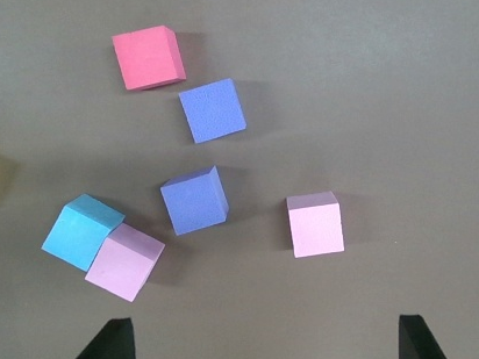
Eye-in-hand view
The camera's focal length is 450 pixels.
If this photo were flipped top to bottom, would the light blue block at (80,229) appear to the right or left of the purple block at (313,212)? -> left
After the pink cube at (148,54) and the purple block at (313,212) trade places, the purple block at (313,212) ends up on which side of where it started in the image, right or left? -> left
